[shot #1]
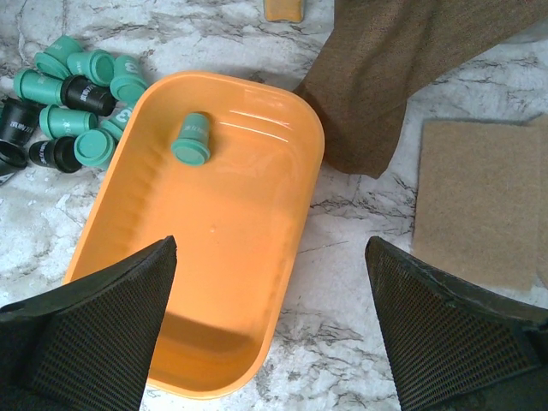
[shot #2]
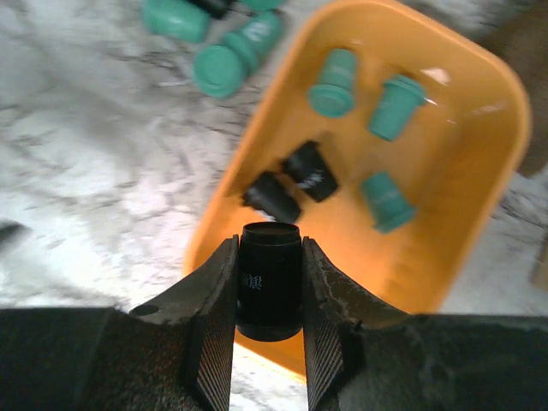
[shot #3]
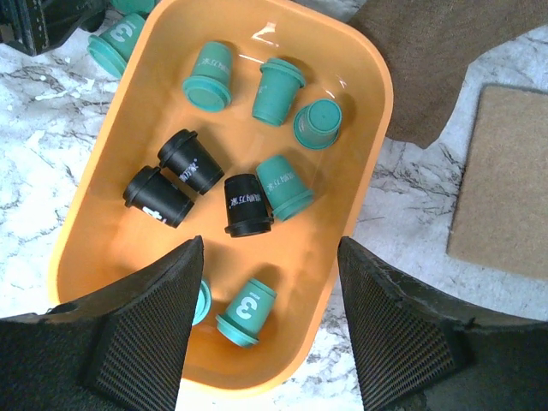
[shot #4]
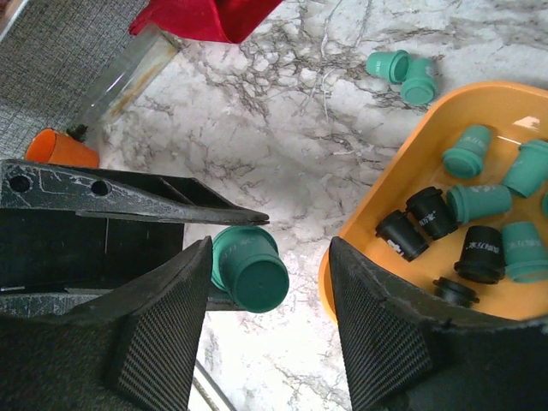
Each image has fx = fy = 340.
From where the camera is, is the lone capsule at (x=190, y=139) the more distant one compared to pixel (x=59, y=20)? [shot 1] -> no
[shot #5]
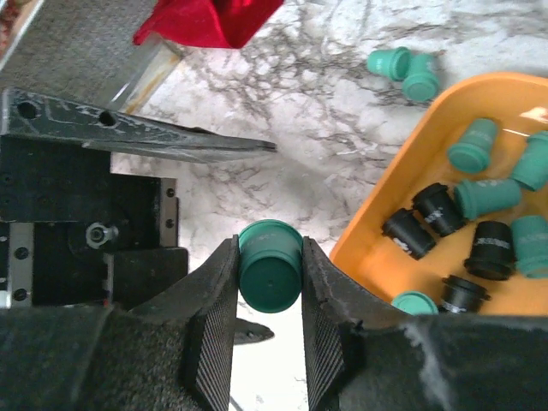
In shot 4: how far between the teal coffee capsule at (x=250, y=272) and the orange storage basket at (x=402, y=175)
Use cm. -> Roughly 23 centimetres in a straight line.
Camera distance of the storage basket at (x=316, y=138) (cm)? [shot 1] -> I'd estimate 27 centimetres.
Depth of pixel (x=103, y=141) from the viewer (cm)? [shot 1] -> It's about 30 centimetres away.
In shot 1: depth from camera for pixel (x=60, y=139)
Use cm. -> 31 centimetres.
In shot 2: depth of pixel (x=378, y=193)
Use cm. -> Its depth is about 25 centimetres.
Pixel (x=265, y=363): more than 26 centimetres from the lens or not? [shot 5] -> yes
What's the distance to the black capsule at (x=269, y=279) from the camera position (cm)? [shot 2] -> About 13 centimetres from the camera.
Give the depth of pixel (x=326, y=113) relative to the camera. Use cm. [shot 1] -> Roughly 28 centimetres.
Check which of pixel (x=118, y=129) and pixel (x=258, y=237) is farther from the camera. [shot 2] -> Pixel (x=118, y=129) is farther.
